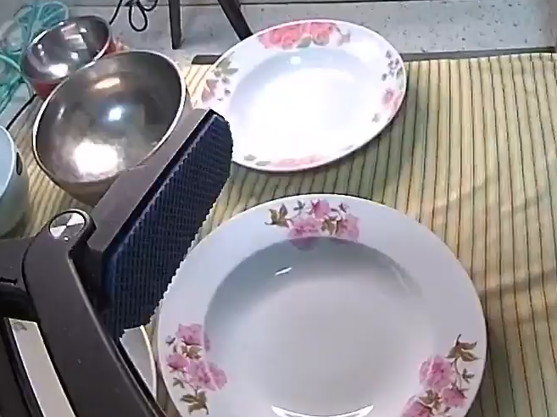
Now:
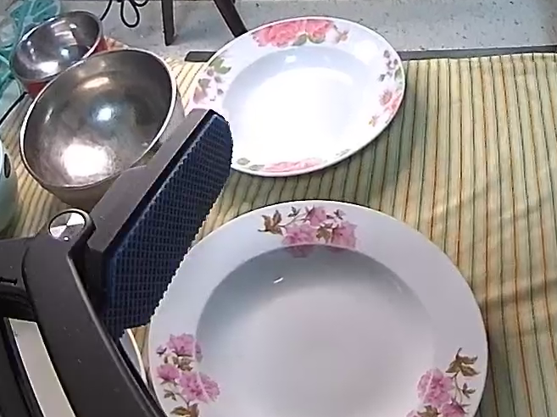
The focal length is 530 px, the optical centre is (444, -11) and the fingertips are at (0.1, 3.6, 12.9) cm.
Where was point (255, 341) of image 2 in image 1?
[261, 331]
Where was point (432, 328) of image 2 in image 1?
[433, 316]
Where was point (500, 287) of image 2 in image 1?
[499, 278]
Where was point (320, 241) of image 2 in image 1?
[324, 233]
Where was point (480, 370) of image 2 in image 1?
[479, 356]
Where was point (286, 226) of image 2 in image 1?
[292, 219]
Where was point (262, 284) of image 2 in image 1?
[268, 275]
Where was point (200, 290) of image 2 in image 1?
[208, 281]
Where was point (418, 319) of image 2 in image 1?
[419, 308]
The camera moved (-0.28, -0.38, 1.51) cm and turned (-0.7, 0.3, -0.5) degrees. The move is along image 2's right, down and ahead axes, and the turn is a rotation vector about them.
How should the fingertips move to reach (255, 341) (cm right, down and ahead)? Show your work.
Match in image 1: (261, 331)
Lens distortion: too large to triangulate
Depth by eye ≈ 25.1 cm
Right of the camera ≈ -11.3 cm
Down from the camera ≈ 21.0 cm
Offset = (right, down, depth) - fingertips = (-11.3, 21.0, 25.1) - (0.1, 3.6, 12.9) = (-11.4, 17.4, 12.2) cm
Would the fingertips close on that exact spot? no
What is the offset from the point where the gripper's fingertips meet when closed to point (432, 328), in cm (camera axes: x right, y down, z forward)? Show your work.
Match in image 1: (433, 316)
Lens distortion: too large to triangulate
Depth by eye ≈ 25.3 cm
Right of the camera ≈ -0.6 cm
Down from the camera ≈ 19.0 cm
Offset = (right, down, depth) - fingertips = (-0.6, 19.0, 25.3) - (0.1, 3.6, 12.9) = (-0.7, 15.4, 12.4) cm
Would the fingertips close on that exact spot? no
